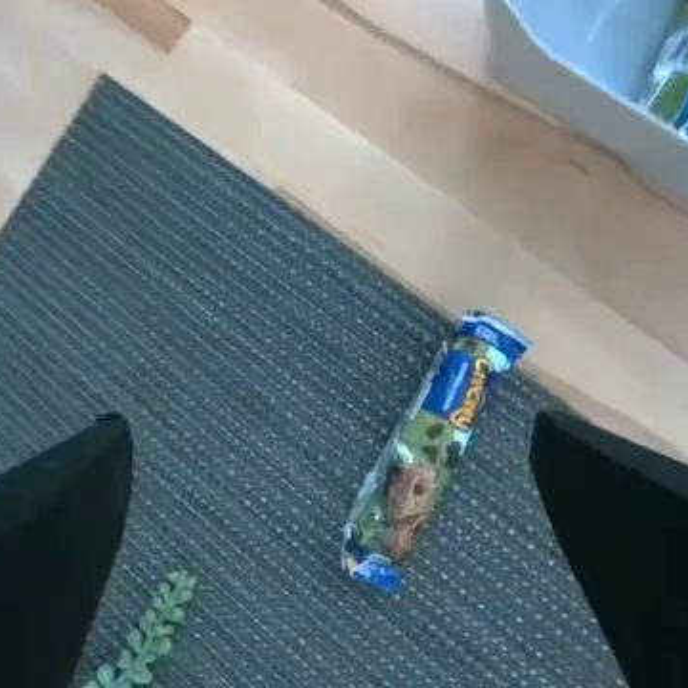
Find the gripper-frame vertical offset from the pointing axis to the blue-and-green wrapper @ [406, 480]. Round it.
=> 10 centimeters down
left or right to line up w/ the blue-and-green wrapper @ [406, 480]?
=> right
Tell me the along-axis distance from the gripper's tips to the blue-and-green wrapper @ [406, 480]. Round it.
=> ~14 centimeters
